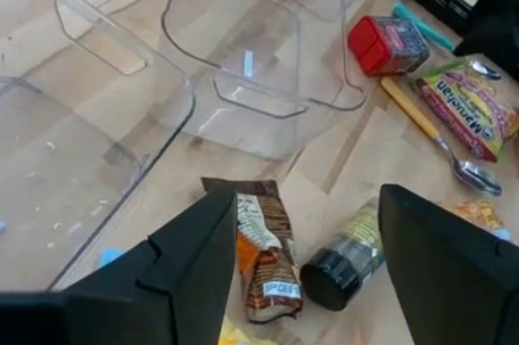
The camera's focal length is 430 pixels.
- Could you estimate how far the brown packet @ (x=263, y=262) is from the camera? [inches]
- About 12.3 inches
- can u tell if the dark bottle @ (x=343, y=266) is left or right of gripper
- Right
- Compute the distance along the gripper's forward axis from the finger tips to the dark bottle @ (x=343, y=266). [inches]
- About 6.9 inches
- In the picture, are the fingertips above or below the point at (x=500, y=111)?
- Below
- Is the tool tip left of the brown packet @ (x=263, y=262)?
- No
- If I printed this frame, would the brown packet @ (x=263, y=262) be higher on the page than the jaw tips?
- No
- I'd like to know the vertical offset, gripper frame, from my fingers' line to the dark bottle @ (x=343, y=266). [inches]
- Down 6.2 inches
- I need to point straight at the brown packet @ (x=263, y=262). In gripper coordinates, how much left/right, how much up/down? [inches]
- Left 0.7 inches, then down 5.7 inches
